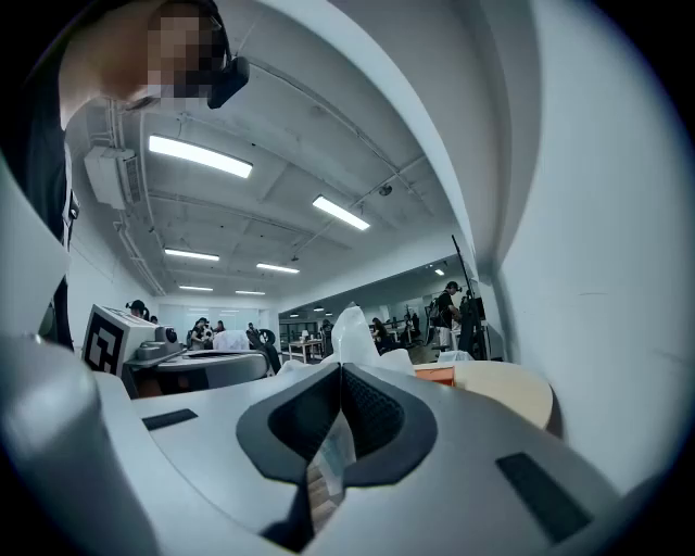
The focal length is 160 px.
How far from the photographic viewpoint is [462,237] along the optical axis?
2.76 meters

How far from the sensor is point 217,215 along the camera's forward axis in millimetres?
2723

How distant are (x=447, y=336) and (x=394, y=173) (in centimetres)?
254.4

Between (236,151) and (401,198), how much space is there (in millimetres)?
2707

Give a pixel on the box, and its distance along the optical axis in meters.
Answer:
(434, 373), 0.652 meters

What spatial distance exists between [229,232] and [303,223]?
1.87m

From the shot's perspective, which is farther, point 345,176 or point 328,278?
point 328,278

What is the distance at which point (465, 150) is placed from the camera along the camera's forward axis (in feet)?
1.04

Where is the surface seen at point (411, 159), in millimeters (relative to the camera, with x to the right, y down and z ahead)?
(876, -1641, 1861)

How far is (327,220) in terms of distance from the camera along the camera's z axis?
339.7cm

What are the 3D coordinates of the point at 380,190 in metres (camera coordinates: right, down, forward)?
(0.497, -1.304, 2.216)

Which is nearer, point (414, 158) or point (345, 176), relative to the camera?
point (414, 158)

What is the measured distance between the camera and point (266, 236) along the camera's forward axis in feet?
12.31

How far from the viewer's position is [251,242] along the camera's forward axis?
391.5cm

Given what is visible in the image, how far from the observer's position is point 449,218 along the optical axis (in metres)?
2.97

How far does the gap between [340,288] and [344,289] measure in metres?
0.17

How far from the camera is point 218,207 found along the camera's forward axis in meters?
2.34

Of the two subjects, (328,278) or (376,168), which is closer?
(376,168)
